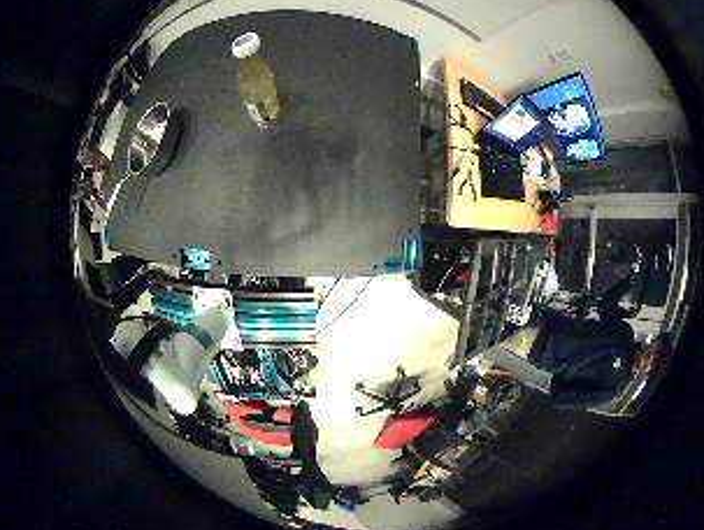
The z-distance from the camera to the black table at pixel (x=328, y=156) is three hundred fifty millimetres.
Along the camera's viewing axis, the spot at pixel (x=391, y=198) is four hundred three millimetres out.
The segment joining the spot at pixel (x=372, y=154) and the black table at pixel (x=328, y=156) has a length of one hundred ten millimetres.
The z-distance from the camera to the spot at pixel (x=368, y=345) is one thousand five hundred six millimetres.
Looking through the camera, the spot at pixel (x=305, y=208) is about three hundred sixty-eight millimetres away.
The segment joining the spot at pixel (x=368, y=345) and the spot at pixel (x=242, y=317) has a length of one thousand two hundred thirty millimetres.
